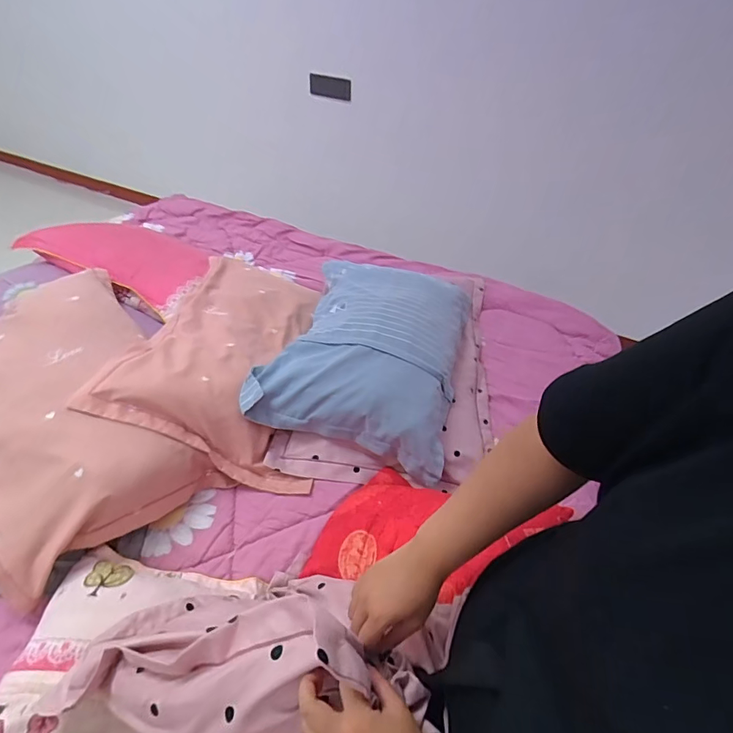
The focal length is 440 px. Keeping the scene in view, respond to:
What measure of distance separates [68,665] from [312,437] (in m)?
0.508

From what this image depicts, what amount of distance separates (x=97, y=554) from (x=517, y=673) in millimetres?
700

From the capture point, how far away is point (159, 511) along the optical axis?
0.797 meters

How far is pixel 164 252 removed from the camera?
1.222m

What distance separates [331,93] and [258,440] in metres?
1.525

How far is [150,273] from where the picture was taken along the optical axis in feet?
3.876

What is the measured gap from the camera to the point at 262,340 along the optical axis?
103.9 centimetres

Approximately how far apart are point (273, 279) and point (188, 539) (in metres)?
0.701

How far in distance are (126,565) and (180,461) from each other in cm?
18.5

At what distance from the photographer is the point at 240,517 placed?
33.19 inches

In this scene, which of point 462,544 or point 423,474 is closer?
point 462,544

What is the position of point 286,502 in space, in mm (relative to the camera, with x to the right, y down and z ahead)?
(-157, 267, 858)

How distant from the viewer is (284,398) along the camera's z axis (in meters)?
0.885

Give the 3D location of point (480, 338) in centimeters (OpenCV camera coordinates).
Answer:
(31.2, -7.6, 118.9)

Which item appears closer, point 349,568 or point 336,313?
point 349,568

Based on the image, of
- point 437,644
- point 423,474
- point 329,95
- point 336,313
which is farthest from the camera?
point 329,95

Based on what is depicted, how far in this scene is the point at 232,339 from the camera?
986mm

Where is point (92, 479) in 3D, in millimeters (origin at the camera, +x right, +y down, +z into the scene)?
(-447, 184, 711)

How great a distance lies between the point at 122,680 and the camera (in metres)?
0.496

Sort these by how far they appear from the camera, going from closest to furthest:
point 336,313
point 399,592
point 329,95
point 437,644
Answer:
point 399,592 → point 437,644 → point 336,313 → point 329,95

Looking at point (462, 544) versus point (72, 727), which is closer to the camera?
point (462, 544)

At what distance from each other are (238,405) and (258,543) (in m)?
0.265

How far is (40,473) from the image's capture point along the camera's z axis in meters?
0.703
